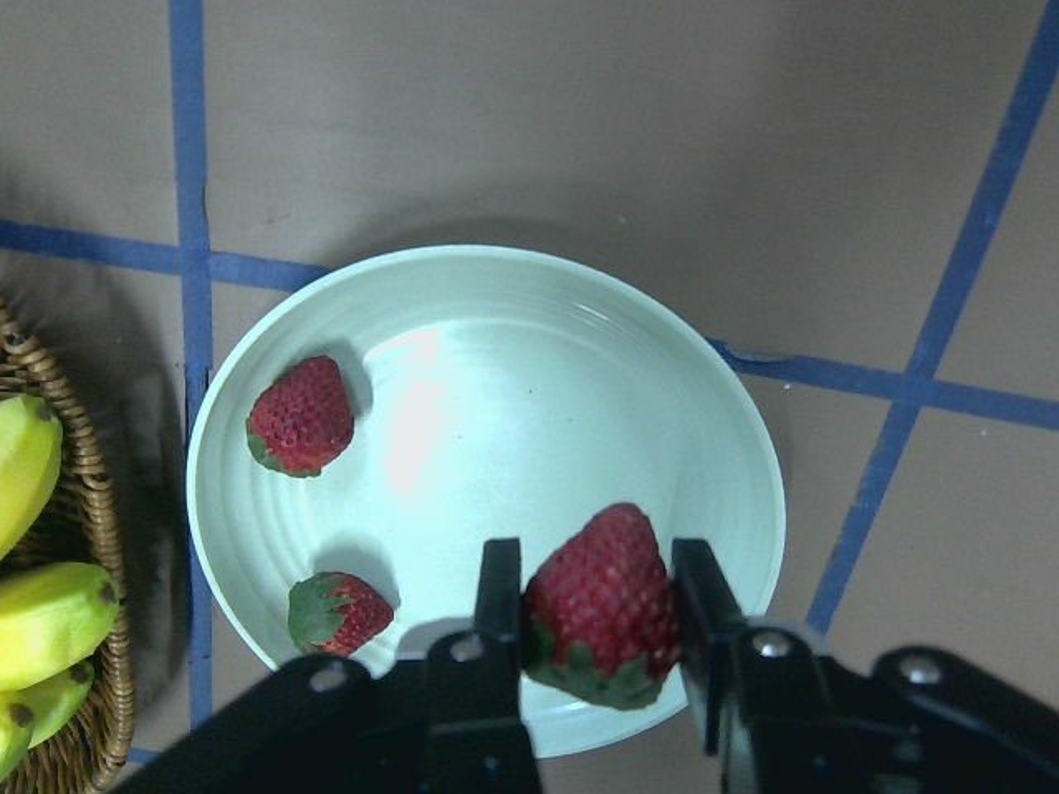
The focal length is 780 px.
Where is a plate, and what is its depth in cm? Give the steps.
Location: (495, 397)
Endpoints: (188, 495), (751, 403)
Size in pixels = sqrt((751 - 188)^2 + (495 - 403)^2) = 570 px
Real size ≈ 18.0 cm
Distance from the camera = focal length * real size / size in pixels = 780 * 18.0 / 570 = 24.6 cm
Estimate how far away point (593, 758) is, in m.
0.331
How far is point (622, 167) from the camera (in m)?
0.228
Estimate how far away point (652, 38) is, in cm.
21.4
